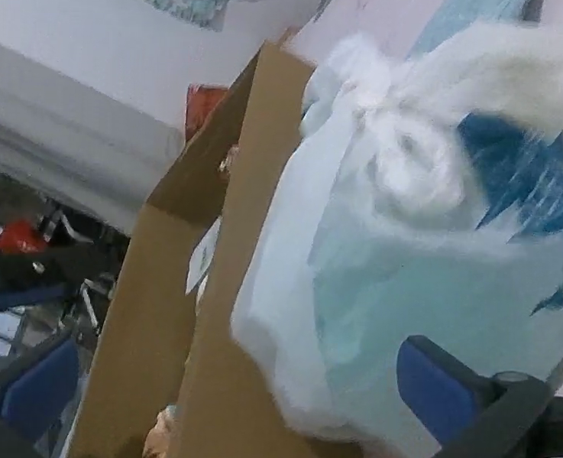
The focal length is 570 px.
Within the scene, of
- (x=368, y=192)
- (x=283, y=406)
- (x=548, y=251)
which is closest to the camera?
(x=548, y=251)

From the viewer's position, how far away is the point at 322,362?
0.215 meters

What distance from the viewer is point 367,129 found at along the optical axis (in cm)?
23.3

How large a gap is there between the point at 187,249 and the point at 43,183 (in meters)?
1.249

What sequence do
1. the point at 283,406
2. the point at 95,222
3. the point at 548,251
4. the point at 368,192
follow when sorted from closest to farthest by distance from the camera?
the point at 548,251 → the point at 368,192 → the point at 283,406 → the point at 95,222

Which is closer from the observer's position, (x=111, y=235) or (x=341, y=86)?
(x=341, y=86)

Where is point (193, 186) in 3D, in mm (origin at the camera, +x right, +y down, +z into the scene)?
(-94, -45, 609)

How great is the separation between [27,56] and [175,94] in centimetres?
48.4

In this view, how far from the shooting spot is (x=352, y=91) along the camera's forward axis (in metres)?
0.258

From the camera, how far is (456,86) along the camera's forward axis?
0.755 ft

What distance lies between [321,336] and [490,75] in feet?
0.417

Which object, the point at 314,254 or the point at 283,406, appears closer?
the point at 314,254

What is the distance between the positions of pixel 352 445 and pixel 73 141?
5.037ft

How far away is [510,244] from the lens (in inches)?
7.10

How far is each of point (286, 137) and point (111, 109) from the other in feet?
4.475

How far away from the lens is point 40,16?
162.0 cm

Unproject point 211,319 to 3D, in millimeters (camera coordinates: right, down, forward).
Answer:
(-37, 48, 301)

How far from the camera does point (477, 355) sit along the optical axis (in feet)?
0.654

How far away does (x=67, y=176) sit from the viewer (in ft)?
5.632

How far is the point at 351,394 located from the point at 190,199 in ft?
1.447

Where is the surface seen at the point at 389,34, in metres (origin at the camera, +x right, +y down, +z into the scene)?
(0.113, -0.199, 0.560)

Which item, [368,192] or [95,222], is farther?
[95,222]

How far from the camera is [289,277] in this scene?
222mm
